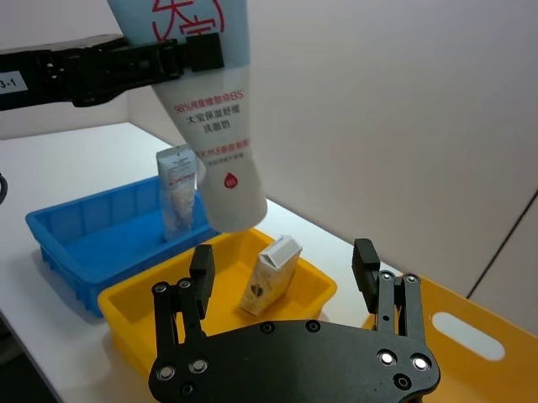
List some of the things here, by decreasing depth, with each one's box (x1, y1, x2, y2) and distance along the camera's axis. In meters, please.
1. blue plastic bin: [26, 177, 219, 317]; 0.521 m
2. yellow plastic bin: [421, 278, 538, 403]; 0.412 m
3. yellow plastic bin: [98, 229, 337, 379]; 0.386 m

